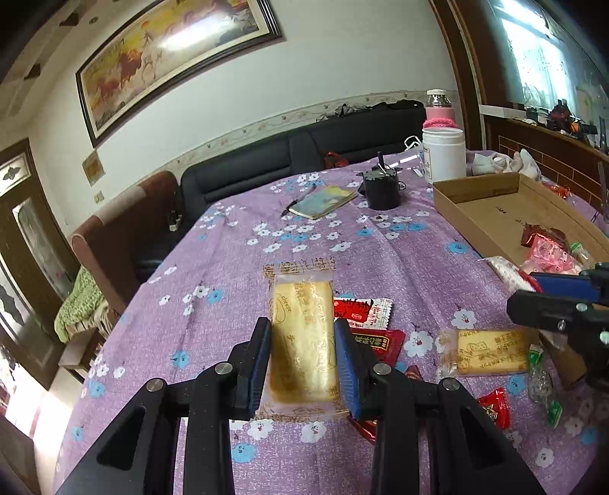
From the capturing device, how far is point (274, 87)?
4.107ft

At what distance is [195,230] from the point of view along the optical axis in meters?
0.507

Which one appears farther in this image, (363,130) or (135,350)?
(363,130)

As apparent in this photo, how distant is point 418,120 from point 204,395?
163.3 cm

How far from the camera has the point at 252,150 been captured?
1.333 metres

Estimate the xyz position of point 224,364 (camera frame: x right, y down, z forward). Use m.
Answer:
(-0.029, 0.038, 0.079)

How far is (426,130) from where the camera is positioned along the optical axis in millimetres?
337

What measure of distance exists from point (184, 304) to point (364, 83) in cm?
168.0

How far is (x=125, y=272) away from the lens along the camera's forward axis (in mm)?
1031

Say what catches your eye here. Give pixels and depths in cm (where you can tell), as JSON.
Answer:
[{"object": "purple flowered tablecloth", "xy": [236, 289], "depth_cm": 28.2}, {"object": "dark red packet", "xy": [375, 344]}, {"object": "red-and-white packet", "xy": [362, 312], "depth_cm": 19.6}, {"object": "yellow cheese cracker packet", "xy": [302, 335], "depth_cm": 11.5}]

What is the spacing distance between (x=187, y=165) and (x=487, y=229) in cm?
189.0

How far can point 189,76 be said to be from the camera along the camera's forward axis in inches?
45.18

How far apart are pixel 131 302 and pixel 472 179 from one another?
22.80 inches

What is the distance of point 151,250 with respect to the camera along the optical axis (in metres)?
1.176

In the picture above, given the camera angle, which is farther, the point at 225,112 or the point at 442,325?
the point at 225,112

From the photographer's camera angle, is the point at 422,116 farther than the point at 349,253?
Yes

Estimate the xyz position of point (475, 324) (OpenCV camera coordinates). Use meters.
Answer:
(0.147, 0.052, 0.152)

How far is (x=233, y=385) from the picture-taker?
0.073 metres
